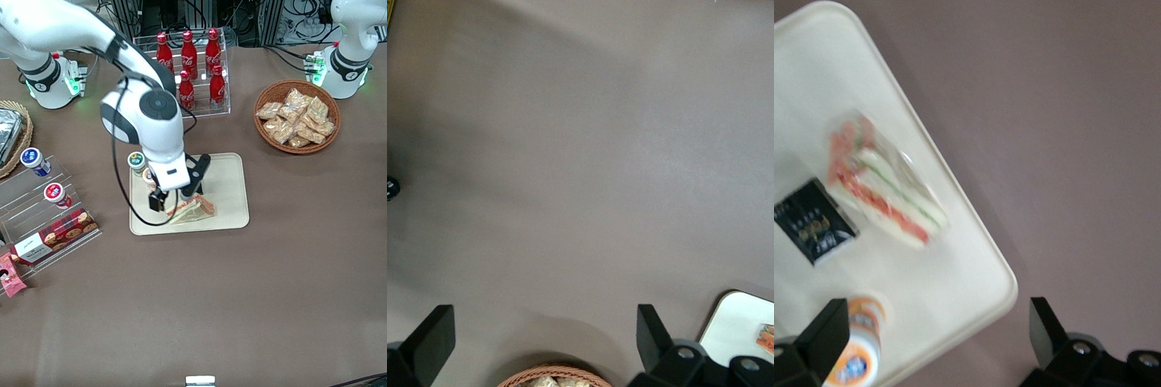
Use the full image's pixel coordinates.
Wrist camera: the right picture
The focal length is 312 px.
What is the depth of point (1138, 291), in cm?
39.9
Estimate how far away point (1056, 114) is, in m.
0.354
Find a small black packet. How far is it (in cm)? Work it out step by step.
Location: (813, 221)
Endpoints: (791, 193), (833, 248)
Span in pixels = √((833 − 791)² + (248 − 193)²) = 69 px
Real span ≈ 6.7 cm
Depth = focal length × real span / span in pixels = 312 × 6.7 / 69 = 30.3 cm
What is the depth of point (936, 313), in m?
0.361
